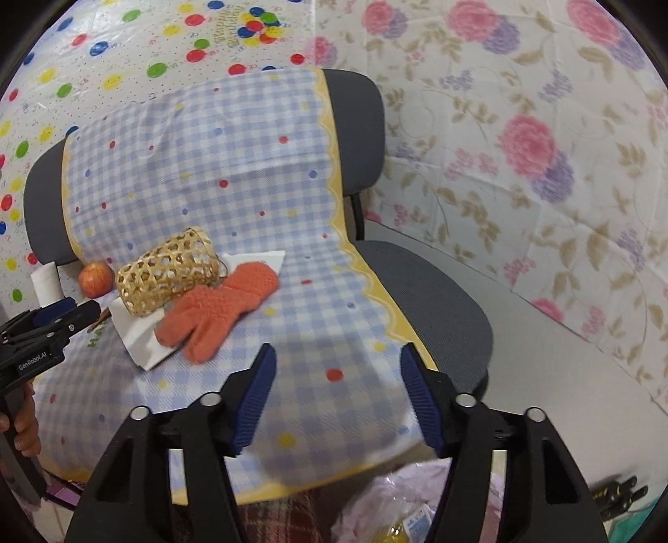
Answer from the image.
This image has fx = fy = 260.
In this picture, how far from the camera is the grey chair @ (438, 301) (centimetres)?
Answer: 31.2 cm.
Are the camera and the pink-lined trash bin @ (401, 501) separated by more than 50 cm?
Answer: Nope
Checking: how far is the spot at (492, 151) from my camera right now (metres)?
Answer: Approximately 0.354 m.
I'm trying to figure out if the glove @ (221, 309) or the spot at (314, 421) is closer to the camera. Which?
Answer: The spot at (314, 421) is nearer.
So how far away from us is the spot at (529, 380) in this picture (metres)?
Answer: Maybe 0.430 m.
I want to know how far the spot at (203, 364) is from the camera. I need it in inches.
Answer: Its depth is about 9.0 in.
